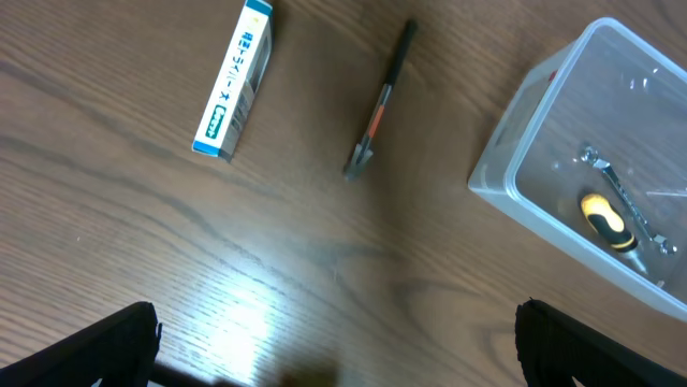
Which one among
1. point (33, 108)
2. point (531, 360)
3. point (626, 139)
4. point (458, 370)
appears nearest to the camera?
point (531, 360)

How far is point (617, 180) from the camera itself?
411 millimetres

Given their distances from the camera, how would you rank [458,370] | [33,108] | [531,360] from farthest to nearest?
[458,370] → [33,108] → [531,360]

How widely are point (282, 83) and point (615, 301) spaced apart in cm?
46.1

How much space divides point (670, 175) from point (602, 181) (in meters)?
0.094

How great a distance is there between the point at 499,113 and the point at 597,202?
0.486ft

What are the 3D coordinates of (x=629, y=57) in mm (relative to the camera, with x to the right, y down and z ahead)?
(270, -130, 329)

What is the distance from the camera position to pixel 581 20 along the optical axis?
16.14 inches

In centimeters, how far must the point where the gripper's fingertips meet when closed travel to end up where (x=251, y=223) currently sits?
27.7

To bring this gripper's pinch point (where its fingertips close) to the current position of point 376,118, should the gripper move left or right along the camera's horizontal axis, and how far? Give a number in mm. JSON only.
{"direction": "right", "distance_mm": 31}

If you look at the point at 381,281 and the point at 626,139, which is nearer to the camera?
the point at 381,281

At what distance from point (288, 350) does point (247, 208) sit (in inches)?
6.05

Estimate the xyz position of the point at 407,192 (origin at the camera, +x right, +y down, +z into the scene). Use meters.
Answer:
(0.066, -0.001, 0.378)

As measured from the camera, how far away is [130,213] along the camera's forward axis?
339 mm

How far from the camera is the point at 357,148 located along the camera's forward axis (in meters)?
0.335

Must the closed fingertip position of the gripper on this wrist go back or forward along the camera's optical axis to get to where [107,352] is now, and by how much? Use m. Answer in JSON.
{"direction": "back", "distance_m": 0.021}

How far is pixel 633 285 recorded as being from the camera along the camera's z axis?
1.153ft

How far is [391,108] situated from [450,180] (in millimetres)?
102

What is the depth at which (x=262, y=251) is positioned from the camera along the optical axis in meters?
0.357

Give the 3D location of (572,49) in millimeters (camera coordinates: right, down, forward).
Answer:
(200, -127, 305)

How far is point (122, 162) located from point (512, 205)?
0.380 meters

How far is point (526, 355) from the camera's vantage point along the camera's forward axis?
0.298 ft

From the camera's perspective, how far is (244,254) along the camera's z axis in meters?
0.354

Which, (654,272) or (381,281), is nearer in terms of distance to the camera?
(381,281)

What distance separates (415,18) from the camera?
38.1cm

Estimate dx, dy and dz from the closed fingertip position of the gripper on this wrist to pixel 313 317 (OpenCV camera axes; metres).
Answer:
(-0.033, 0.095, 0.269)

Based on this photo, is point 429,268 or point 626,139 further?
point 626,139
